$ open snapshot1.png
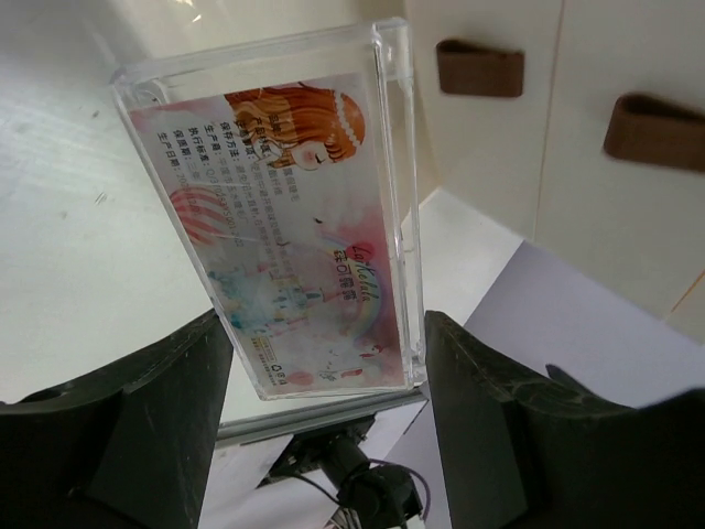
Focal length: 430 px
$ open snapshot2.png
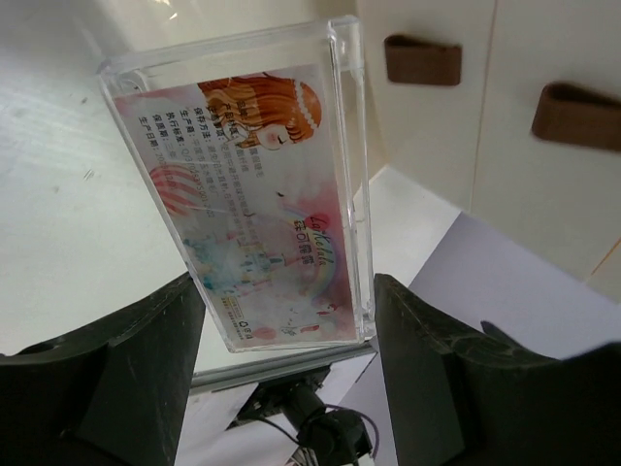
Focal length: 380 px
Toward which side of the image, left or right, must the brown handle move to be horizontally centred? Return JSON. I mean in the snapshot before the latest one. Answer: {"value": "left"}
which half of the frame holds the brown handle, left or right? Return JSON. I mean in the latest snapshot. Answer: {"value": "right"}
